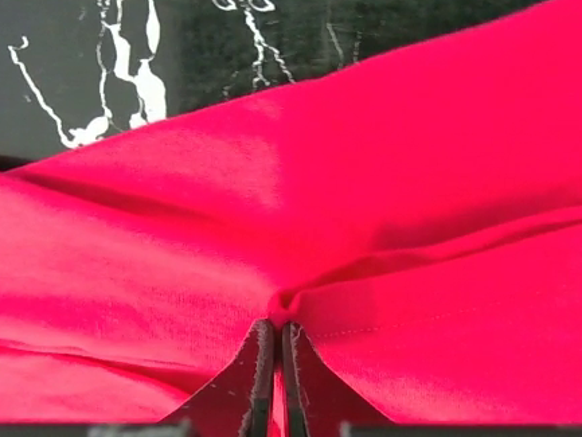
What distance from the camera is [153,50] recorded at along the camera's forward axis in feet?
0.613

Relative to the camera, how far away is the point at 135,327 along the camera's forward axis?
0.215m

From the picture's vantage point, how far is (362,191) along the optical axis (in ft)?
0.547

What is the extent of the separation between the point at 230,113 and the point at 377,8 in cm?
5.4

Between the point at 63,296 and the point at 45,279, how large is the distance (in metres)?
0.011

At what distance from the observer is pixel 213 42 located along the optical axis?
0.178 m

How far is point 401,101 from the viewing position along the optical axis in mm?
156

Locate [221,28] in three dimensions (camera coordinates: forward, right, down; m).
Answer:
(0.176, -0.023, -0.061)

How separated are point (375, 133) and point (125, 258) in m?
0.107

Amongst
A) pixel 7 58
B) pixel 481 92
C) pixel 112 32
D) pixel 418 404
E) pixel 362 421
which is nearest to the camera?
pixel 362 421

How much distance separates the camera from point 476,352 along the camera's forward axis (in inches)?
6.32

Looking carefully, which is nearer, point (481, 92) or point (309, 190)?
point (481, 92)

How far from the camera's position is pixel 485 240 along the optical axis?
0.155 metres

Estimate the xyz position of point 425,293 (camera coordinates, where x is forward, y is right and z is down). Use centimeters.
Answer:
(16.2, 4.2, 2.3)

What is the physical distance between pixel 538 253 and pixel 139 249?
13.6cm

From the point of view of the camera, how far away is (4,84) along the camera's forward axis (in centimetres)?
21.5

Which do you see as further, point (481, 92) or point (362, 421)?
point (481, 92)

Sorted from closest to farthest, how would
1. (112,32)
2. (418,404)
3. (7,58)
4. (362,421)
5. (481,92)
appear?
1. (362,421)
2. (481,92)
3. (418,404)
4. (112,32)
5. (7,58)

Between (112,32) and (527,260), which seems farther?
(112,32)

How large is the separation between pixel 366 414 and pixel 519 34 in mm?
110

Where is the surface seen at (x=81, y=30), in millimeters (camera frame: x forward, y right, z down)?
(196, -76, -68)

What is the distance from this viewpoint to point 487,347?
16.0cm

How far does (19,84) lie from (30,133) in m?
0.019
